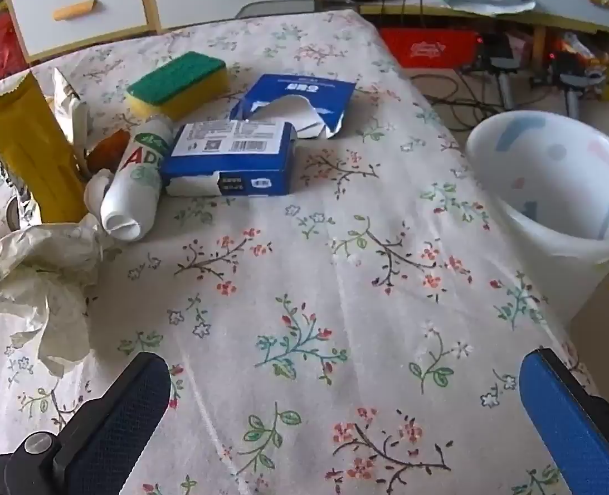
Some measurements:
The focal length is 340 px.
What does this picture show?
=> A gripper's two jaws reach over a table with a floral cloth, where a sponge, a white tube, blue boxes or packaging and crumpled wrappers lie near a white bin.
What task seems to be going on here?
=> Clearing rubbish off a table
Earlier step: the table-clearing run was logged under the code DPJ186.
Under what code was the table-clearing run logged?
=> DPJ186
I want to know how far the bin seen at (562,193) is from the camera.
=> Along the camera's viewing axis, the bin seen at (562,193) is 37.1 cm out.
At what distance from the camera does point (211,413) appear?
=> The estimated depth of point (211,413) from the camera is 18.7 cm.
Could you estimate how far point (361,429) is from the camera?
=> The photo places point (361,429) at a depth of 17.3 cm.
